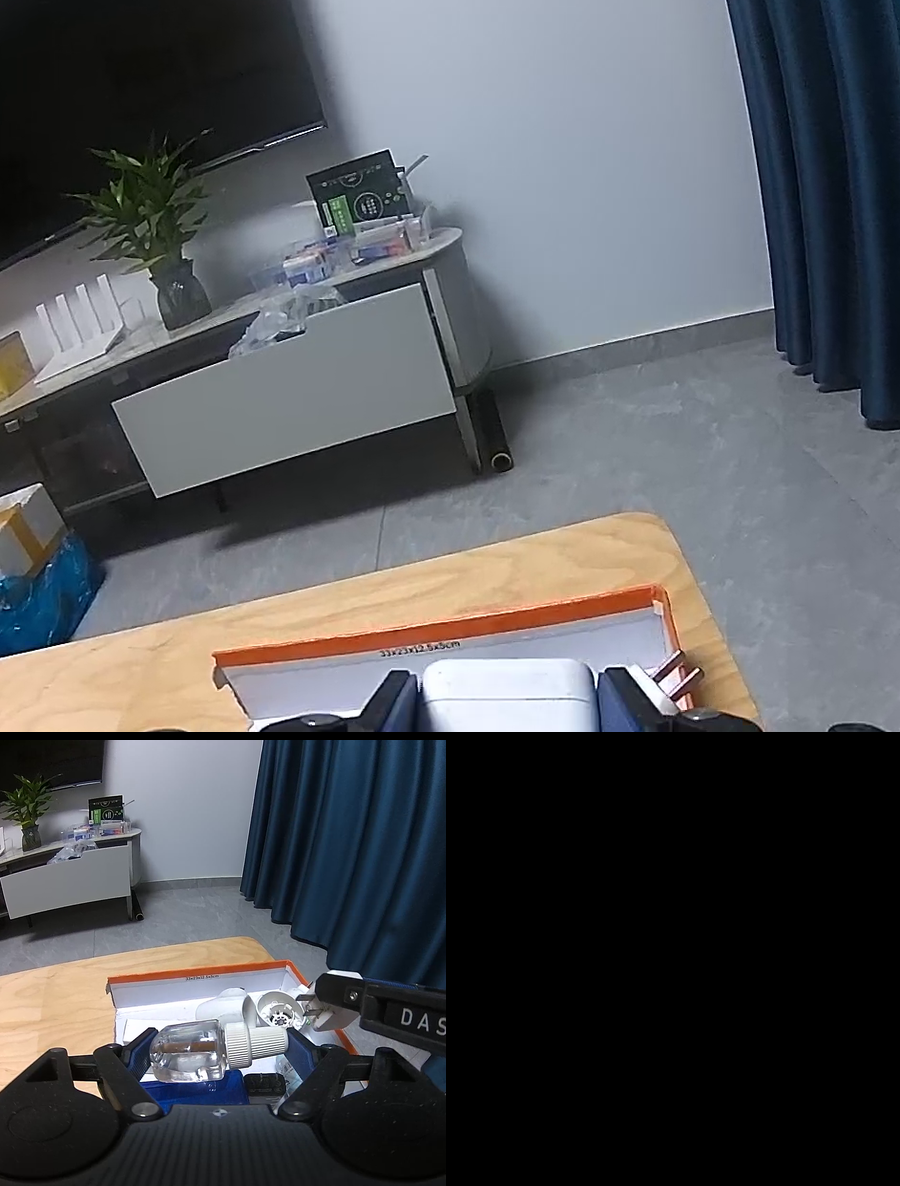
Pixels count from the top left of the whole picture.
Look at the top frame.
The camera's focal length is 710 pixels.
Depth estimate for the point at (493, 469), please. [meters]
1.38
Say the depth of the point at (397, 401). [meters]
1.21
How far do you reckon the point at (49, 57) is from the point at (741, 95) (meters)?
1.57
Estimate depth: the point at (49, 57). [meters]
1.34
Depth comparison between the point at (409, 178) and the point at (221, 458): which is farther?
point at (409, 178)
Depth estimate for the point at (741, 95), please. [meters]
1.49
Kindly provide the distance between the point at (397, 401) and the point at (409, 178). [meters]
0.59
